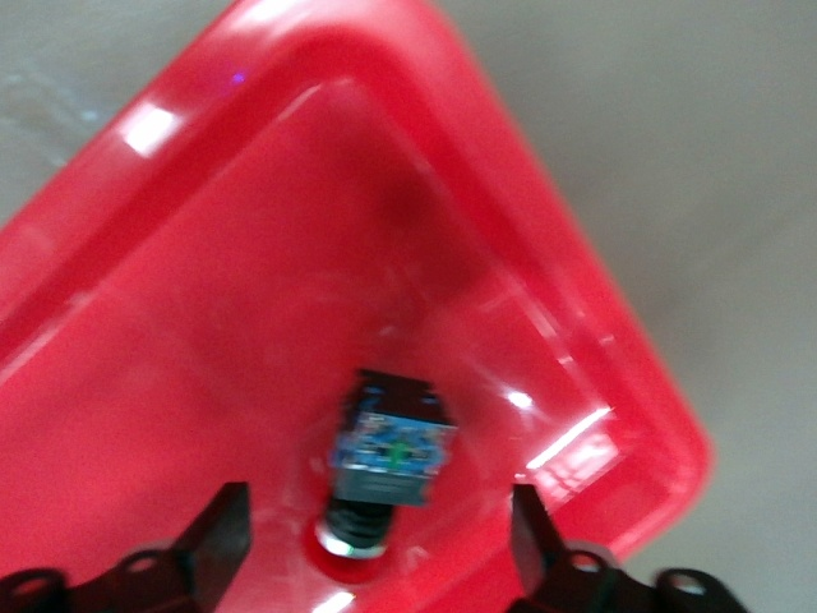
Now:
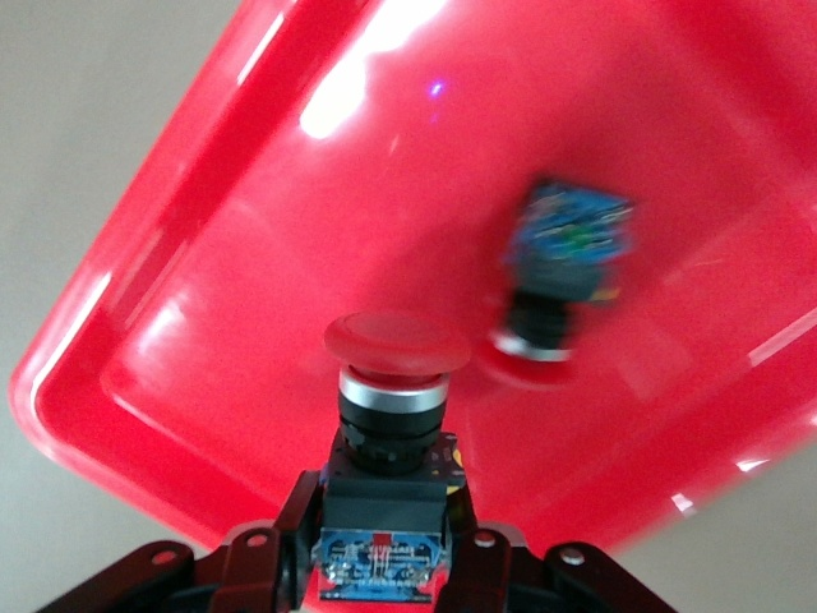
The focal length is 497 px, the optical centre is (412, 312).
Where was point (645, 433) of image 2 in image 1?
[461, 575]
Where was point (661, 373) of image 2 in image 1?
[475, 525]
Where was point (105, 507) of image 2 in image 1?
out of view
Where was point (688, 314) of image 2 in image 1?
[497, 476]
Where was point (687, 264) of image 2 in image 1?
[495, 437]
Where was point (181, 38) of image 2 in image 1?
out of view
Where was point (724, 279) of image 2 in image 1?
[525, 445]
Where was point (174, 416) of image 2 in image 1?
out of view
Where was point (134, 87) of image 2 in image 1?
out of view
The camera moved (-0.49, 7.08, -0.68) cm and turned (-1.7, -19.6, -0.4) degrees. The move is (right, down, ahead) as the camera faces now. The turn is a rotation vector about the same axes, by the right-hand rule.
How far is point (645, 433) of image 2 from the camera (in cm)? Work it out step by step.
Match in image 1: (461, 575)
Lens distortion: small
Without the rotation = (461, 575) rotated by (1.7, 19.6, 0.4) degrees = (642, 582)
Shift in y = 582 - 433 = 149 px
Pixels from centre = 582 - 312 = 270 px
Depth = (focal length * move down - pixels from centre * move ahead) / shift = (497 * 7.08 - 270 * (-0.68)) / 149 = (3518.76 - (-183.6)) / 149 = 3702.36 / 149 = 24.8 cm
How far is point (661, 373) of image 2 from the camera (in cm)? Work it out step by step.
Match in image 1: (475, 525)
Lens distortion: small
Without the rotation = (475, 525) rotated by (1.7, 19.6, 0.4) degrees = (659, 531)
Shift in y = 531 - 373 = 158 px
Pixels from centre = 531 - 312 = 219 px
Depth = (focal length * move down - pixels from centre * move ahead) / shift = (497 * 7.08 - 219 * (-0.68)) / 158 = (3518.76 - (-148.92)) / 158 = 3667.68 / 158 = 23.2 cm
